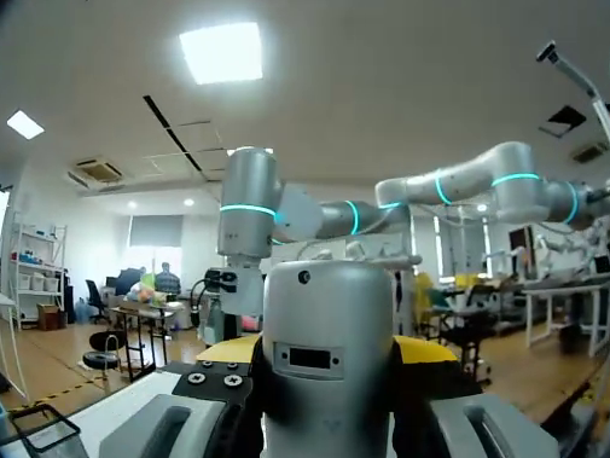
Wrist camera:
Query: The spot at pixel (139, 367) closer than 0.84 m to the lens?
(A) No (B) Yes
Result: (A)
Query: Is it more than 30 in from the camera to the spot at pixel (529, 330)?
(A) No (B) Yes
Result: (B)
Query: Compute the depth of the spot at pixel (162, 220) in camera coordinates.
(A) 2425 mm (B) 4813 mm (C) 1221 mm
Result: (B)
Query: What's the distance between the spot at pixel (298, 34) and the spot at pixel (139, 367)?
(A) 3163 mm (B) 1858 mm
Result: (A)
